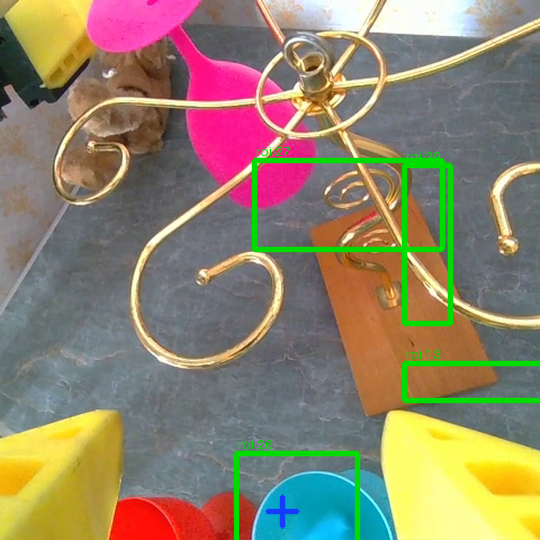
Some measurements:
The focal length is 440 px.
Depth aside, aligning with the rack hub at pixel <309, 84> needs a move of 1.0 in to the right and 2.4 in up.
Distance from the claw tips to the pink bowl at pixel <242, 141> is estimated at 9.3 in.
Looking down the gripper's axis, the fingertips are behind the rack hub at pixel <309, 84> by 5.3 in.
